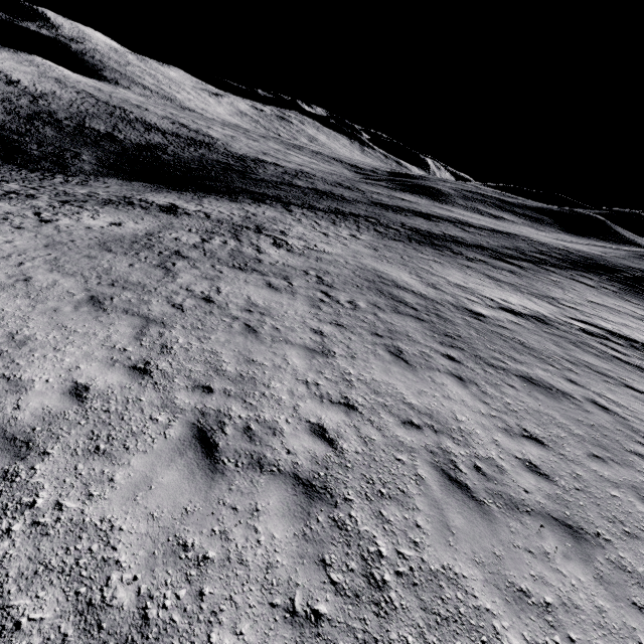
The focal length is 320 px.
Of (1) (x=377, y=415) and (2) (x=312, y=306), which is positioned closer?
(1) (x=377, y=415)

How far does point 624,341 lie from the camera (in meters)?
16.5

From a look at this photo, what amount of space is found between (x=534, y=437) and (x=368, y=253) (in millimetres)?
18054

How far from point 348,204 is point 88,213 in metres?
36.1

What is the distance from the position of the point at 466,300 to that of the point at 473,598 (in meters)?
15.0

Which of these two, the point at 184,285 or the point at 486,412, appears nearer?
the point at 486,412

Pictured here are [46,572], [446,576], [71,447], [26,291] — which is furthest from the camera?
[26,291]

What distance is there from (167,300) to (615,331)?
2249 cm

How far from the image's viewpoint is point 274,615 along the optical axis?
3248 millimetres

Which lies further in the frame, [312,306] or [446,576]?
[312,306]

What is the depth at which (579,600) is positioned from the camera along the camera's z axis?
405 cm

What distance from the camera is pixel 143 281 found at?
10.5 metres

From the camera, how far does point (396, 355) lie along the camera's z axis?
923 cm

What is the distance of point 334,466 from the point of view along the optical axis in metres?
5.12

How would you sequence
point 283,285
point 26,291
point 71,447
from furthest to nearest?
1. point 283,285
2. point 26,291
3. point 71,447

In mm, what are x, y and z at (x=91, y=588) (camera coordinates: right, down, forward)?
(-2240, 2581, 3123)

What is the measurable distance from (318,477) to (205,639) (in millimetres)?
2231

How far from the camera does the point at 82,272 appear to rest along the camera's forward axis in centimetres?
1013

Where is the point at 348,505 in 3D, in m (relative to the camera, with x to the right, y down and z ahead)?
(0.38, 2.60, 4.55)

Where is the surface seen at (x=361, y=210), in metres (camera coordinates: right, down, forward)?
(5.58, -15.60, 45.19)

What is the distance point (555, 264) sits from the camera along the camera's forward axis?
32562 mm

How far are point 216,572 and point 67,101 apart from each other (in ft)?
361

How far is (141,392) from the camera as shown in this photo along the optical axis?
224 inches
